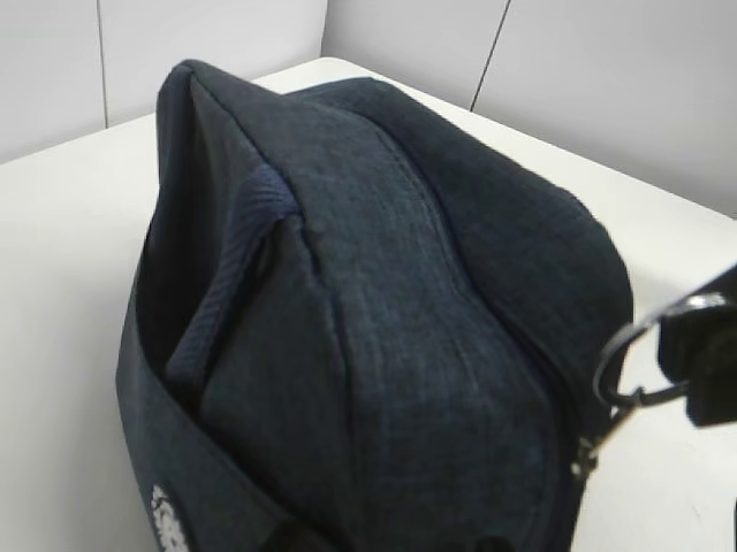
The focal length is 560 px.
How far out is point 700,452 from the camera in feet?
1.20

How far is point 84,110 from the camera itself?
50.0 cm

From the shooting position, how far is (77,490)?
0.896 feet

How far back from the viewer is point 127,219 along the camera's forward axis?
0.40m

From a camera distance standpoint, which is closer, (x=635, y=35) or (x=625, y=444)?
(x=625, y=444)

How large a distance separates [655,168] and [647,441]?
44.7 centimetres

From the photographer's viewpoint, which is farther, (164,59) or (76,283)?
(164,59)

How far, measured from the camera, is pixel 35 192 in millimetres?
399

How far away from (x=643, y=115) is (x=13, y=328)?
0.66m

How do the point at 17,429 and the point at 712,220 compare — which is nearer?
the point at 17,429

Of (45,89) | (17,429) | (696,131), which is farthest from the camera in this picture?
(696,131)

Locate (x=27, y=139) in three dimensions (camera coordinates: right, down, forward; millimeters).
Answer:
(-280, -98, 463)

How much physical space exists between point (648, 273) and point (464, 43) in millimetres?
356

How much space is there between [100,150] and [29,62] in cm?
10.1

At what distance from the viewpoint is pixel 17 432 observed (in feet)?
0.94

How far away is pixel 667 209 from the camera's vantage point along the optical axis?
59.6cm

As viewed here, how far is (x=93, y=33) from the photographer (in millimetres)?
496

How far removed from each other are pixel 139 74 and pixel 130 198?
0.603 ft

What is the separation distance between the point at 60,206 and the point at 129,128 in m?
0.10

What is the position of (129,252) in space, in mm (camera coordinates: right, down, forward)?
(-161, -5, 378)

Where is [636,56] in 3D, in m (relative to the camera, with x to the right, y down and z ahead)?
(0.296, -0.227, 0.638)

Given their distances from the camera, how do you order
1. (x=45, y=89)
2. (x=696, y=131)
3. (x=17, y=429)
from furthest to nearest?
(x=696, y=131) > (x=45, y=89) > (x=17, y=429)

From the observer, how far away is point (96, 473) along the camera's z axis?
28.0 centimetres
